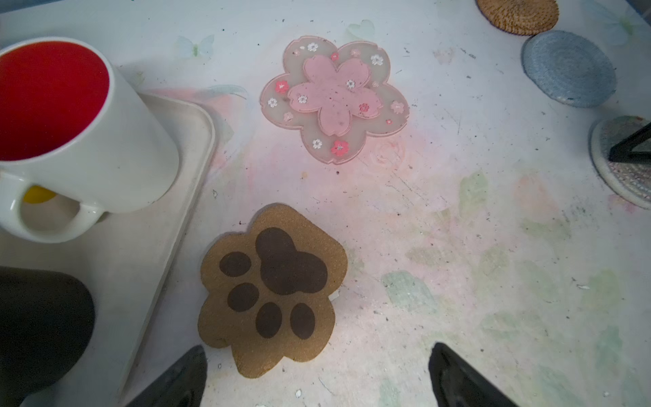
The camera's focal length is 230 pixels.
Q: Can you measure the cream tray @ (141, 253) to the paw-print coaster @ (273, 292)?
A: 11.3 centimeters
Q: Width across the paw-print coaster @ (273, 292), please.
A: 12.0 centimeters
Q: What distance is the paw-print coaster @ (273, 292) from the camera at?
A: 18.8 centimeters
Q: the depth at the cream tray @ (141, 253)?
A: 18.8 centimeters
